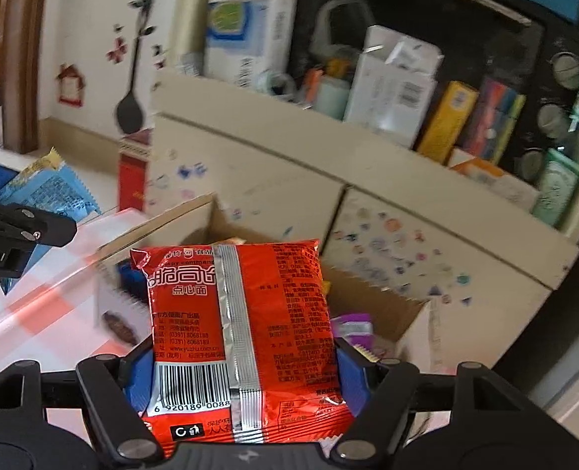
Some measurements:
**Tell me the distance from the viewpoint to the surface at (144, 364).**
around 10.2 cm

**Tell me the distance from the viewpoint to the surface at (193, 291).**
around 12.9 cm

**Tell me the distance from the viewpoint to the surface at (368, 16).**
around 39.9 cm

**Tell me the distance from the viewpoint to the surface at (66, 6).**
around 95.9 cm

